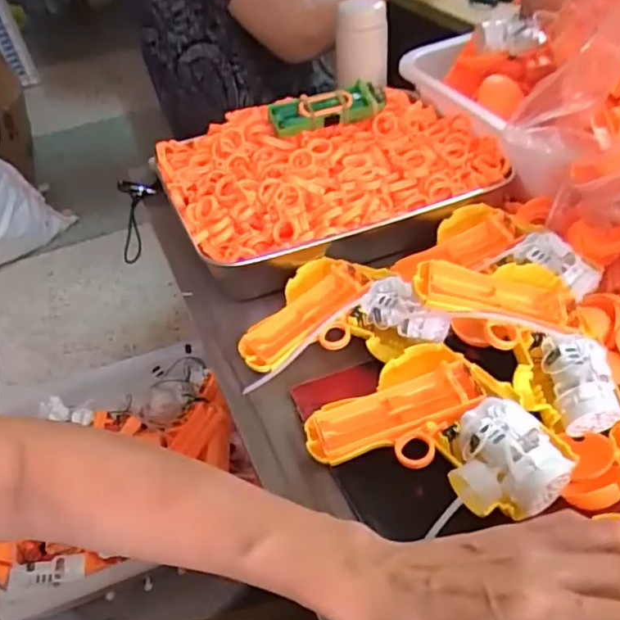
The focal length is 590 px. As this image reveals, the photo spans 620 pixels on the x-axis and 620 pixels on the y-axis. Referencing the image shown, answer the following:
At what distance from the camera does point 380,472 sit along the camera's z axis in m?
0.376

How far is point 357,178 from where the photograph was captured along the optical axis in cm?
53.2

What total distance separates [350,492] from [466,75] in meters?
0.486

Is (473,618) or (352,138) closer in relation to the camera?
(473,618)

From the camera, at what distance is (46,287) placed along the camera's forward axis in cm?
166.3

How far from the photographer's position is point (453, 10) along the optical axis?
3.482 ft

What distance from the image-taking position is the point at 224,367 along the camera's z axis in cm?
45.4

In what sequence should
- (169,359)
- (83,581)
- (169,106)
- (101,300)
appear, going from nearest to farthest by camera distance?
(83,581) → (169,359) → (169,106) → (101,300)

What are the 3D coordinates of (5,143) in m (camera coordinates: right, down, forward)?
(-0.829, -0.450, 1.621)

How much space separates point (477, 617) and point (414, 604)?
30 mm

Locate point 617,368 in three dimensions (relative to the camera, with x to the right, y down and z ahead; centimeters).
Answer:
(21.6, 4.2, 41.0)

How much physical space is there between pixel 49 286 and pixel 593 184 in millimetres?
1536

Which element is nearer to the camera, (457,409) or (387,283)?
(457,409)

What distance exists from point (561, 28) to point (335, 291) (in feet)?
1.200

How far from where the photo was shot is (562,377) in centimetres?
37.5

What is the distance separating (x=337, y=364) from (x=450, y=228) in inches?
6.89

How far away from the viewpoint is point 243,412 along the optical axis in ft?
1.425

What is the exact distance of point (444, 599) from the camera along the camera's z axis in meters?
0.256

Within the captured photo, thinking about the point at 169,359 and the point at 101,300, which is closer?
the point at 169,359

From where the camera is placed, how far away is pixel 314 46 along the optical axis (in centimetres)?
102.3

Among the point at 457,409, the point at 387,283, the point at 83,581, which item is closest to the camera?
the point at 457,409

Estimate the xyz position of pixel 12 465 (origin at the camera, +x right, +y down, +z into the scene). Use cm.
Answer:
(-14.9, 7.8, 29.0)

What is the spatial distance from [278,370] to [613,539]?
25.2cm
